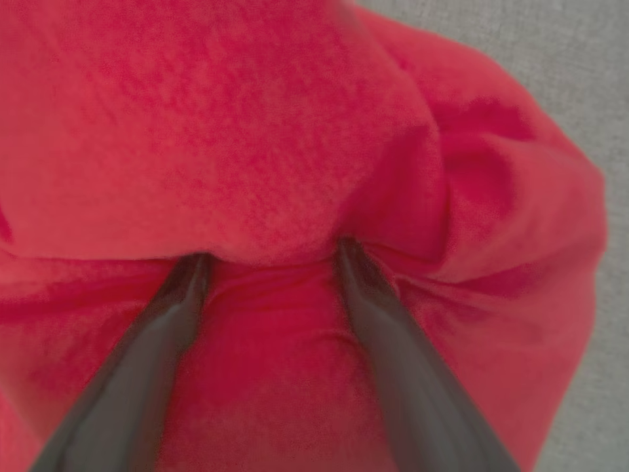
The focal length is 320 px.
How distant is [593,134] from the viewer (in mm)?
94

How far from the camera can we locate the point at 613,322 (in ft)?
0.339

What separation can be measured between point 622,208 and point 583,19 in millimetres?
56

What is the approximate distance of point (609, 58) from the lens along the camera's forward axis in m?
0.091

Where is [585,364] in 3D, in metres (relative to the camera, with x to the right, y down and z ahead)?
(0.087, 0.041, 0.106)

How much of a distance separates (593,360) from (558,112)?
7.9cm

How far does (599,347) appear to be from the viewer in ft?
0.344

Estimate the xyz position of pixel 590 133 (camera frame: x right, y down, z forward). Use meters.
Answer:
(0.080, -0.030, 0.094)

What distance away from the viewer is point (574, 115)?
0.093 m

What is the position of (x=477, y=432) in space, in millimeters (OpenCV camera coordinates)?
(27, 33, 55)

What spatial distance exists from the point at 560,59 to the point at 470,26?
1.09 inches

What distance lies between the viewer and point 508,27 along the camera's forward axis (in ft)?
0.294

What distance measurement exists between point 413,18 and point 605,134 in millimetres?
65

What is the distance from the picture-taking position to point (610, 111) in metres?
0.093

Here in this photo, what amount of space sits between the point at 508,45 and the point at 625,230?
0.065 metres

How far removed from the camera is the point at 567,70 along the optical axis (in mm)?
91

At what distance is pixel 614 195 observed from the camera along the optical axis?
97mm
